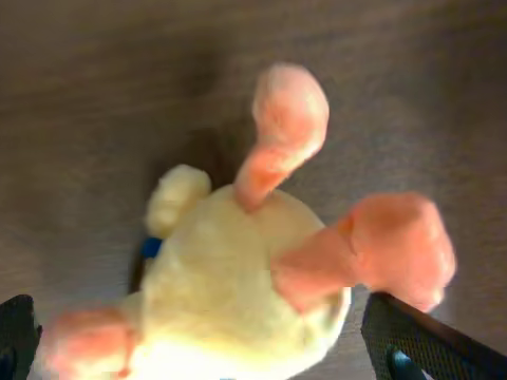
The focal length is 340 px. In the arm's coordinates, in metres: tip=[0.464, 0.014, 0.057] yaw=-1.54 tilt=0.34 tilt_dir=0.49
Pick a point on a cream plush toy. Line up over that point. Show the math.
Cream plush toy: pixel (235, 316)
Spot straight below the gripper: (206, 295)
Offset right in the picture ≈ 0.009 m
Offset up in the picture ≈ -0.005 m
Picture right, in the arm's axes = (cos(yaw), sin(yaw)) = (cos(-1.54), sin(-1.54)) = (0.031, -1.000)
Picture up, in the arm's axes = (-sin(yaw), cos(yaw)) = (1.000, 0.031)
Move = offset right × picture right + offset up × picture up = 0.009 × (0.031, -1.000) + (-0.005) × (1.000, 0.031) = (-0.005, -0.009) m
Target = tip + move = (0.464, 0.014) + (-0.005, -0.009) = (0.459, 0.005) m
Distance to move = √((-0.005)² + (-0.009)²) = 0.010 m
Lined up before the move (within 0.02 m)? 0.010 < 0.02, so yes
